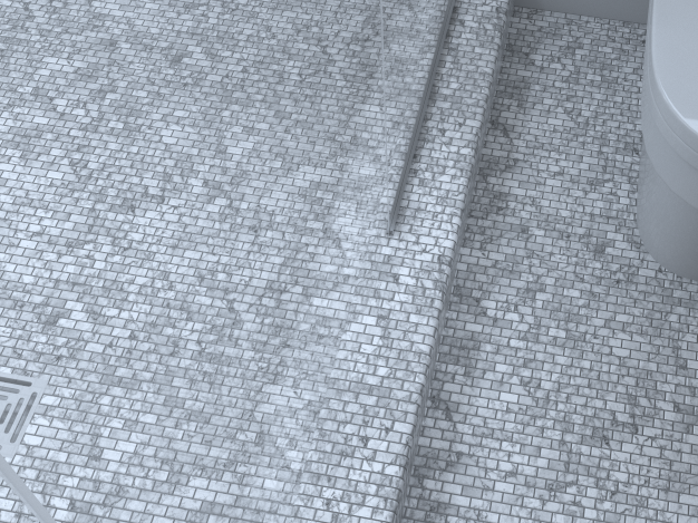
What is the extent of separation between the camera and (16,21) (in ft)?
8.27

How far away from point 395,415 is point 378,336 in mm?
143

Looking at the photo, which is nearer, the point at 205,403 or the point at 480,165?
the point at 205,403

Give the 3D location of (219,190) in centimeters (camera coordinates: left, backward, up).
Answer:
(25, -199, 14)

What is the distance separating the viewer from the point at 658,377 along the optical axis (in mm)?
1603

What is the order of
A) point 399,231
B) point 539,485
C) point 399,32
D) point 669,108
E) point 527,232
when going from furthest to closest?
1. point 399,32
2. point 527,232
3. point 399,231
4. point 539,485
5. point 669,108

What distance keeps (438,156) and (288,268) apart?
1.14 feet

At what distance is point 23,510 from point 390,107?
46.7 inches

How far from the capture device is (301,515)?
70.6 inches

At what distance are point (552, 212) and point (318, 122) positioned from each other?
1.76 ft

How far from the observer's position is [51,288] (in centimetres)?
213

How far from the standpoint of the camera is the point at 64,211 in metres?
2.20

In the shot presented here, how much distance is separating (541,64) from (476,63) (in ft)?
0.69

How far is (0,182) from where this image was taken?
2.32m

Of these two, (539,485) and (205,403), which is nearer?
(539,485)

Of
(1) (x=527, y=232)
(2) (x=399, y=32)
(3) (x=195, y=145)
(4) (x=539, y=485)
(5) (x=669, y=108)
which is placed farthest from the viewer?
(2) (x=399, y=32)

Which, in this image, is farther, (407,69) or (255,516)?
(407,69)

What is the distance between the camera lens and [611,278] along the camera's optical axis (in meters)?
1.73

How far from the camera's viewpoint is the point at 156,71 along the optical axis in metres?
2.25

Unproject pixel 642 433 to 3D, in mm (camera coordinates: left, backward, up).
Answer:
(-472, -1545, -275)

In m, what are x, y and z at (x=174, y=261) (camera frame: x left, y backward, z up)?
(0.34, -1.95, 0.00)

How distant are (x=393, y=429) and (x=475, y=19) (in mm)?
918

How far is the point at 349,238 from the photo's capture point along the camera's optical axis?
2048 mm
